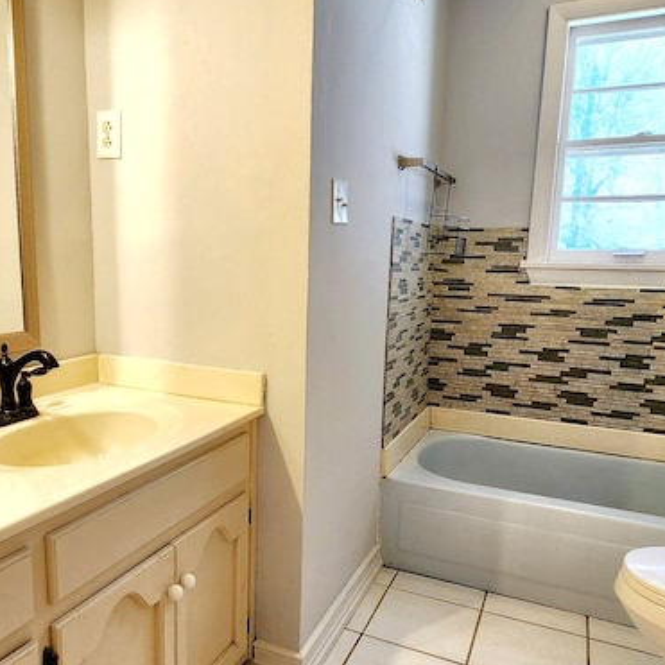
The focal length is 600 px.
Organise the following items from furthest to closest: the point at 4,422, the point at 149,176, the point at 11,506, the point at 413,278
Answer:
the point at 413,278 → the point at 149,176 → the point at 4,422 → the point at 11,506

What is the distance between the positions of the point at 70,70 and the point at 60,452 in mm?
993

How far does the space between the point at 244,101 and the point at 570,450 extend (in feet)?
6.60

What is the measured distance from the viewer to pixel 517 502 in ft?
6.73

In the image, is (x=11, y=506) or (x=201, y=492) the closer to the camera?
(x=11, y=506)

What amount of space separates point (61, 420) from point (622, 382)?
2200mm

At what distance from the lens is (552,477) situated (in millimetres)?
2648

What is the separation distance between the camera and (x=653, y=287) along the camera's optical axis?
2551 mm

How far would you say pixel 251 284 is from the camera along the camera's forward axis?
1.46 m

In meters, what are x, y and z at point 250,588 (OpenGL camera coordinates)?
(-0.22, -0.68, -1.54)

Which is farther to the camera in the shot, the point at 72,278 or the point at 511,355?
the point at 511,355

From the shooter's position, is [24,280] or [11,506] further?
[24,280]

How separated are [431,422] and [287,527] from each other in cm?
146

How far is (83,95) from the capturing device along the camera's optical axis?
157 centimetres

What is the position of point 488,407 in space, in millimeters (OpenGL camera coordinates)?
(683, -346, -2786)

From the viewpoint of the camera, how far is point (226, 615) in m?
1.44

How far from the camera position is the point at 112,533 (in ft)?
3.26

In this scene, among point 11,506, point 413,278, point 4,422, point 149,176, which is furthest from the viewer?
point 413,278

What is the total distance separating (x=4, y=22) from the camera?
1350 millimetres

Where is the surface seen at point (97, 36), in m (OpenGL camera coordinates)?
(-0.62, 0.78, -1.55)

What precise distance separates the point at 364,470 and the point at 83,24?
156 centimetres

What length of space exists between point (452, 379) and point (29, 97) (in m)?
2.07

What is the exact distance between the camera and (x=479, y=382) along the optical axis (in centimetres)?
279
